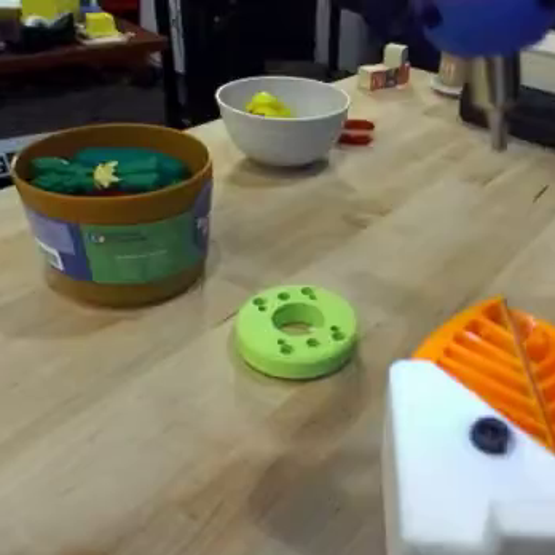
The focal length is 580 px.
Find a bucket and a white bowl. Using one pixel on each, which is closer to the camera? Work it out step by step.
Bucket: at (120, 244), depth ≈ 40.3 cm
White bowl: at (294, 141), depth ≈ 62.1 cm
Comparison: 40.3 < 62.1
Answer: bucket
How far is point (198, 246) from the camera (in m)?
0.45
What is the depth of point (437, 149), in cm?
76.1
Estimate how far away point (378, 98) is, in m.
0.92
